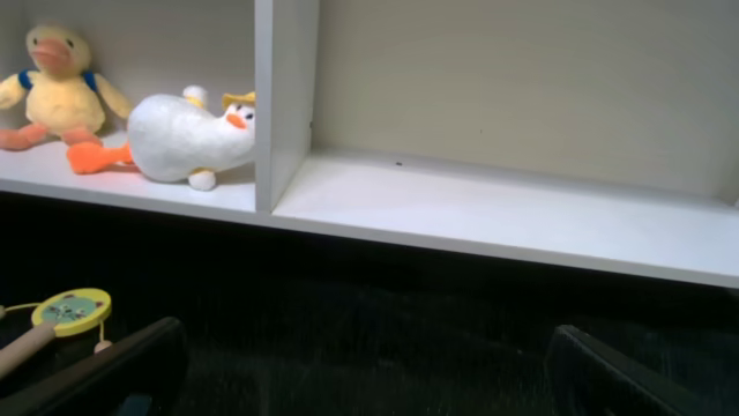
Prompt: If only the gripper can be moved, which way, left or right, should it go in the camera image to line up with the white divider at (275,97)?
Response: Left

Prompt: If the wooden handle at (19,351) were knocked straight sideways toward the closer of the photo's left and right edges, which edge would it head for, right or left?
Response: Left

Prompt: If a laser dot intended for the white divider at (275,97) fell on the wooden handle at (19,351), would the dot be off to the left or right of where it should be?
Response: Left

